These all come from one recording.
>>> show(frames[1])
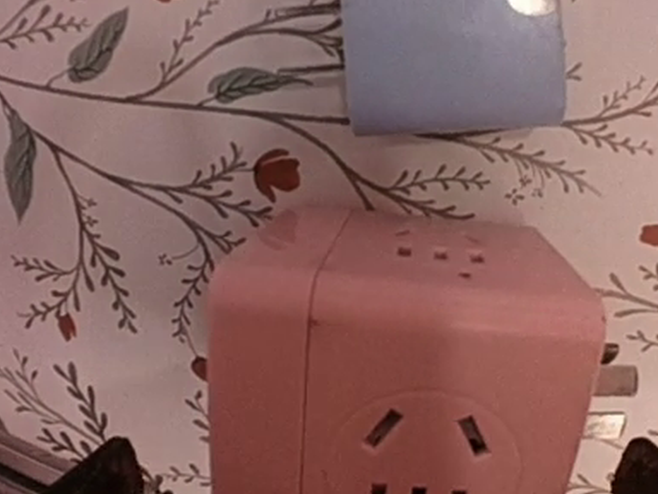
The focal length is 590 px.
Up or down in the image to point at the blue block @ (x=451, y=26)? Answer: up
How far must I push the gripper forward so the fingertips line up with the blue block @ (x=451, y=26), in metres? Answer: 0.044 m
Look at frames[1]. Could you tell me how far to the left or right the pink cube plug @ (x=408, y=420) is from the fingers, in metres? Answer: right 0.004 m
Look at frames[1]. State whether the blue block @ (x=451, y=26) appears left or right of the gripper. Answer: right
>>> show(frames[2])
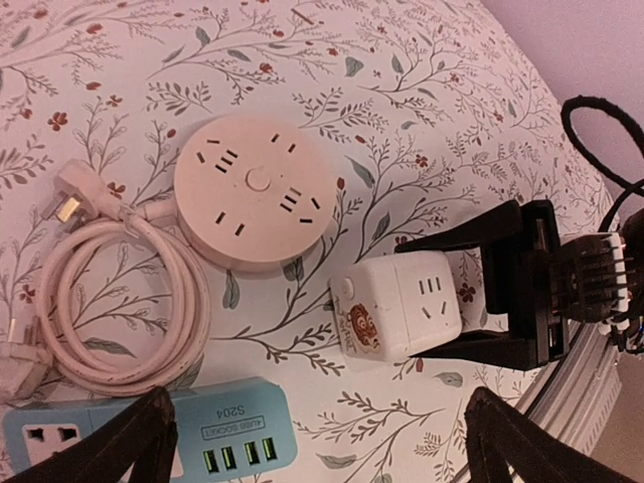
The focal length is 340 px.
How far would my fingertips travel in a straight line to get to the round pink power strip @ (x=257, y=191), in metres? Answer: 0.136 m
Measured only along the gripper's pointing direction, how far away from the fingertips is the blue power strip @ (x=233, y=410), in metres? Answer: 0.041 m
